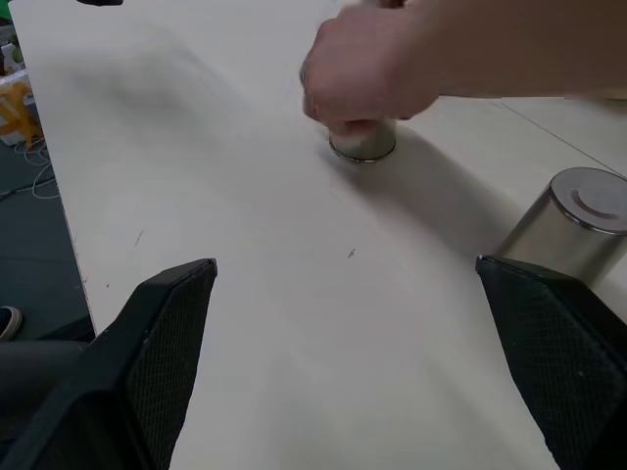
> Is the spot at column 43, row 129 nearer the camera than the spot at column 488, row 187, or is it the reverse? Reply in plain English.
When the spot at column 43, row 129 and the spot at column 488, row 187 are compared by distance to the camera, the closer is the spot at column 488, row 187.
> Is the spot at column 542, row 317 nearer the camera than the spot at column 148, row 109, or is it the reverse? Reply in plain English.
When the spot at column 542, row 317 and the spot at column 148, row 109 are compared by distance to the camera, the closer is the spot at column 542, row 317.
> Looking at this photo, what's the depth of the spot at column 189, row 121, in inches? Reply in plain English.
By my estimate, the spot at column 189, row 121 is 14.2 inches from the camera.
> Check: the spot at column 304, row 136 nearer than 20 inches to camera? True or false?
True.
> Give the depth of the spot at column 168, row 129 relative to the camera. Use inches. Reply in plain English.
Measured from the camera, the spot at column 168, row 129 is 13.9 inches away.
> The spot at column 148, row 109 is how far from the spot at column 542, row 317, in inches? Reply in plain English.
From the spot at column 542, row 317 to the spot at column 148, row 109 it is 15.2 inches.
